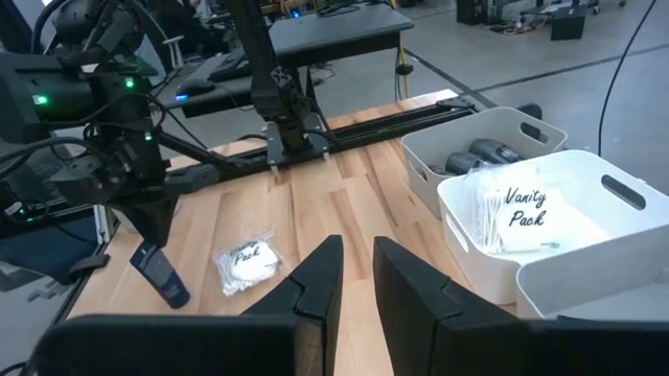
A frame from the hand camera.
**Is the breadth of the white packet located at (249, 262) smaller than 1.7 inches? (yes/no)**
no

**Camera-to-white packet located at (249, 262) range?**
17.7 inches

